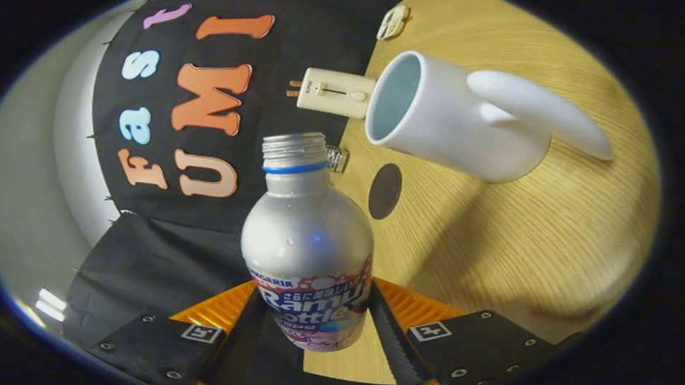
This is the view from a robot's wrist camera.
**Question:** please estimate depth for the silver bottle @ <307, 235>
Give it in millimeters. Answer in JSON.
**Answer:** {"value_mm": 93}

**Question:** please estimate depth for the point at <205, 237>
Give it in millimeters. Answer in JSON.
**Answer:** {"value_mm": 1189}

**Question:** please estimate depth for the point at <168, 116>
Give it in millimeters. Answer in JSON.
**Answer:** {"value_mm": 749}

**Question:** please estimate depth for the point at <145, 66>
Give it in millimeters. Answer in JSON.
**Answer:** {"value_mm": 561}

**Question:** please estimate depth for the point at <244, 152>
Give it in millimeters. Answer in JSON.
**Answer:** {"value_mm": 923}

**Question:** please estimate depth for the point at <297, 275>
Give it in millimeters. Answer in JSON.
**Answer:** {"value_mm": 92}

